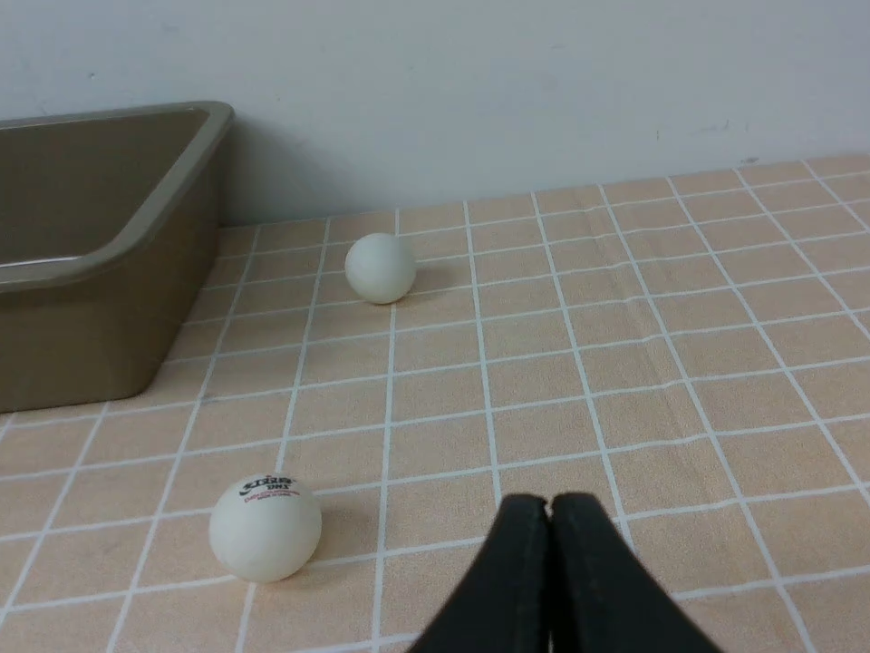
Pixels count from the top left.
- Not the length, the width: how wide is the ball at (265, 518) (millimeters)?
= 39
- Report the depth value at the ball at (265, 518). I need it in millimeters.
= 291
